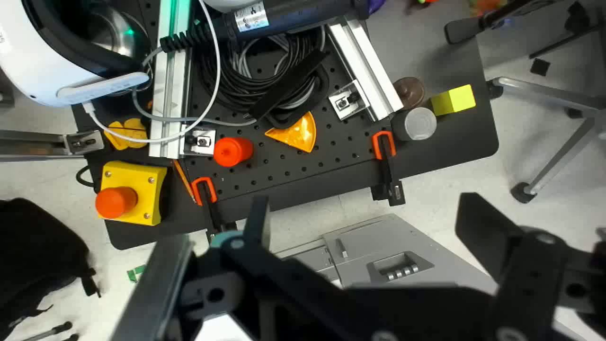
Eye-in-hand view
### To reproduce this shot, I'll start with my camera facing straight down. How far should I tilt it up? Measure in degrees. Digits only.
7

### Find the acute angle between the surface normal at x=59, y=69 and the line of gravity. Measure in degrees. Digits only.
48

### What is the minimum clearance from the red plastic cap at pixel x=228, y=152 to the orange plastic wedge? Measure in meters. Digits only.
0.024

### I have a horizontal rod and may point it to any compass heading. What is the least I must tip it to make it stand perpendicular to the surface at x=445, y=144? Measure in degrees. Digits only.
90

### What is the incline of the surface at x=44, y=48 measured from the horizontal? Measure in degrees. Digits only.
25

